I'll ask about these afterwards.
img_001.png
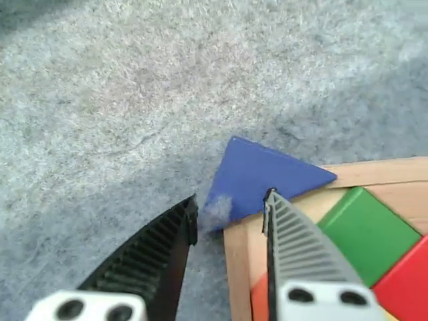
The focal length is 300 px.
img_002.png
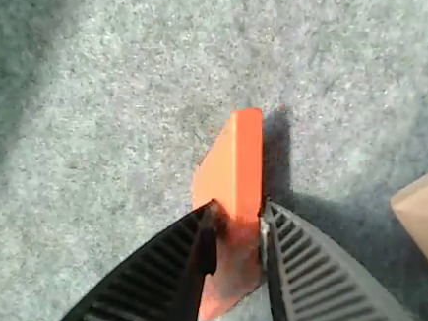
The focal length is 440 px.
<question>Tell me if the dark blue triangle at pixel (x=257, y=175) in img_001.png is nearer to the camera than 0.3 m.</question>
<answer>yes</answer>
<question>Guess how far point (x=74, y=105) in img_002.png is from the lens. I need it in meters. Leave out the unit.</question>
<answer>0.097</answer>
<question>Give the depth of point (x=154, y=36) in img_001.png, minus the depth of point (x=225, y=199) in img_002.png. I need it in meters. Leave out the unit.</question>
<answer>0.042</answer>
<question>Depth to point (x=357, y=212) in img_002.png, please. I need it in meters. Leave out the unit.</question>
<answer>0.093</answer>
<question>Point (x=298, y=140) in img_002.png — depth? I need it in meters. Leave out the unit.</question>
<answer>0.090</answer>
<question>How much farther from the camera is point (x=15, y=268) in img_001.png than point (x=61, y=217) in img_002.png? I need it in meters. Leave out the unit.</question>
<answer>0.049</answer>
